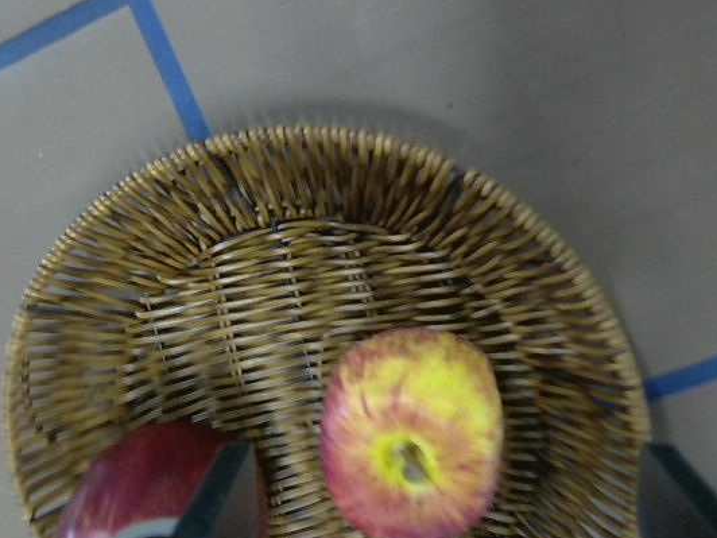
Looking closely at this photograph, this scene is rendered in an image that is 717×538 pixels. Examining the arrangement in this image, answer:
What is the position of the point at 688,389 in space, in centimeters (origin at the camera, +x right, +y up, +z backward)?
(13.8, -5.0, -25.8)

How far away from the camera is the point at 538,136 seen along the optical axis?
24.3 cm

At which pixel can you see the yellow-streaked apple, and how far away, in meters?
[411,434], 0.211 meters

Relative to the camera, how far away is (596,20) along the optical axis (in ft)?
0.76

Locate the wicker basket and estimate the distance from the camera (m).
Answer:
(150, 270), 0.273 m

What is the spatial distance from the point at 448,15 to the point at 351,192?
0.255 ft

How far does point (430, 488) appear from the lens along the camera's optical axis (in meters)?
0.21

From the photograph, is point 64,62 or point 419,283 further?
point 64,62

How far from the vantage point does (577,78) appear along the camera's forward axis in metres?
0.24

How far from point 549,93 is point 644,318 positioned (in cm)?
10.0

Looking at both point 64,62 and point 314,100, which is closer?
point 314,100

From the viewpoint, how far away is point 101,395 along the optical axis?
0.29 meters

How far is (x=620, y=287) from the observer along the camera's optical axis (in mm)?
252

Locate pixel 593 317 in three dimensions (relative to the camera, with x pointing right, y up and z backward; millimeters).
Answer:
(88, -18, -232)

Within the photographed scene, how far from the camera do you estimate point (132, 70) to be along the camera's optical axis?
0.889ft

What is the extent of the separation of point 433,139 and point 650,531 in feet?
0.53

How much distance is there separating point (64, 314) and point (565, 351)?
8.28 inches

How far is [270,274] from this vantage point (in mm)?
267

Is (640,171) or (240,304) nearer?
(640,171)
